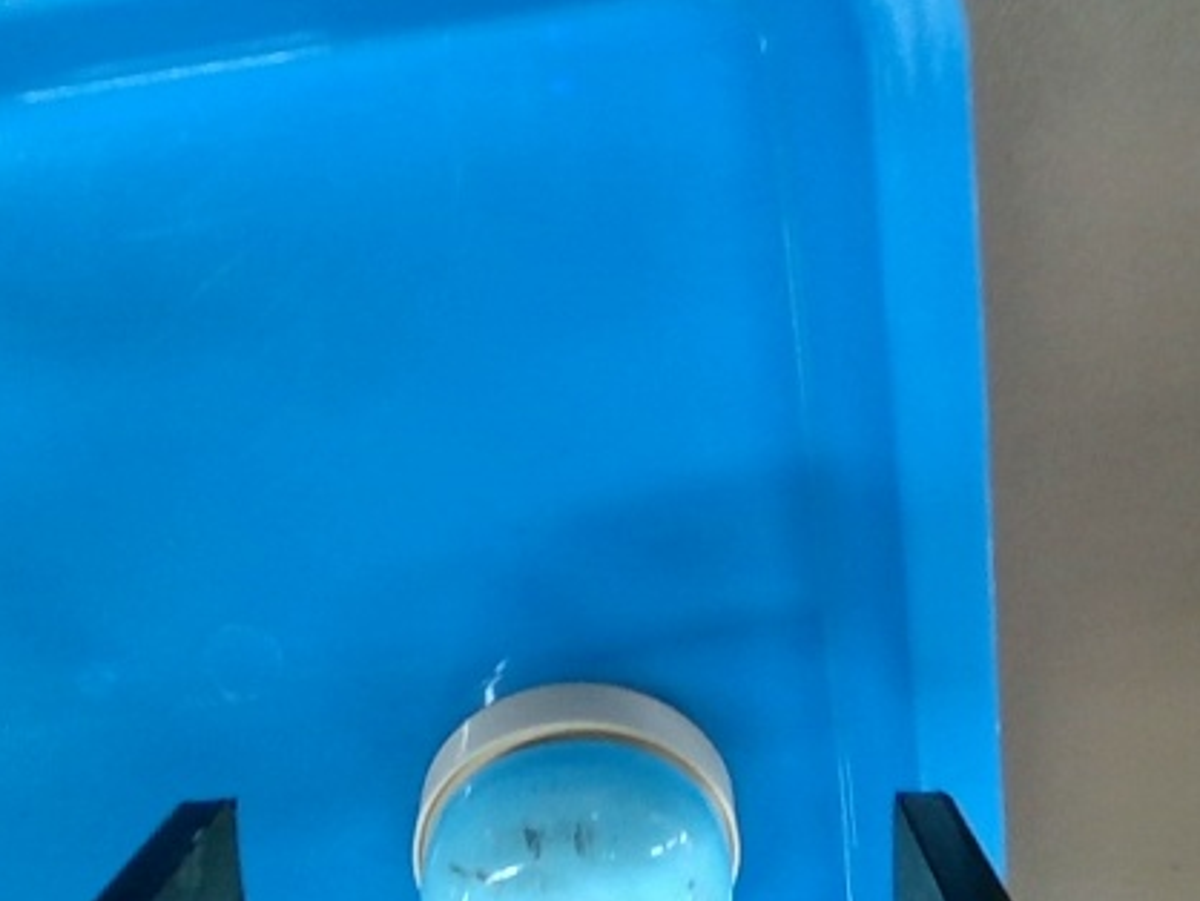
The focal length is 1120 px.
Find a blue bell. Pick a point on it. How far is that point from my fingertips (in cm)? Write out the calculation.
Where the fingertips would meet: at (565, 816), depth ~ 16.4 cm
Blue bell: at (578, 859), depth ~ 19.0 cm
Forward = object depth - fingertip depth = 19.0 - 16.4 = 2.6 cm
Right of the fingertips ~ 0.1 cm
Down from the fingertips ~ 1.7 cm
Total distance = sqrt(forward**2 + right**2 + down**2) = sqrt(2.6**2 + 0.1**2 + 1.7**2) = 3.1 cm
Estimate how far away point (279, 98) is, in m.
0.18
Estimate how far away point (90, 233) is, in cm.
18.5
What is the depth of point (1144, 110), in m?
0.19
